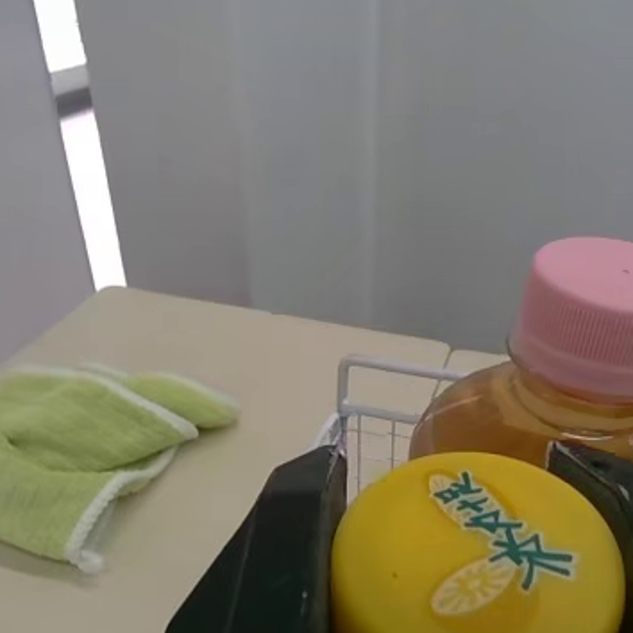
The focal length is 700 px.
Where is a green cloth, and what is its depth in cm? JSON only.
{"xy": [56, 451], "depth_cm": 46.8}
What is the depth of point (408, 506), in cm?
7.6
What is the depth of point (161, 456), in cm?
50.1
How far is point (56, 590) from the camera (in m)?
0.423
